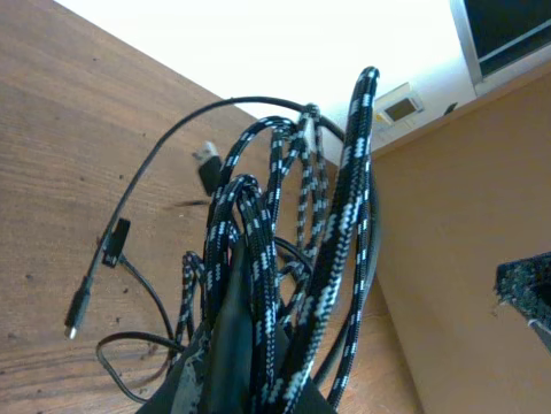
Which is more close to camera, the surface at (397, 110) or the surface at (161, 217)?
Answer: The surface at (161, 217).
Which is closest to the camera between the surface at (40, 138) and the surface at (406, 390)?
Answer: The surface at (40, 138).
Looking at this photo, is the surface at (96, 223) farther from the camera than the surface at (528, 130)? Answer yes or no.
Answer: No.
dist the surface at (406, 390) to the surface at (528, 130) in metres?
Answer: 0.619 meters.
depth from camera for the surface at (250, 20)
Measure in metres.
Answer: 0.519 meters.
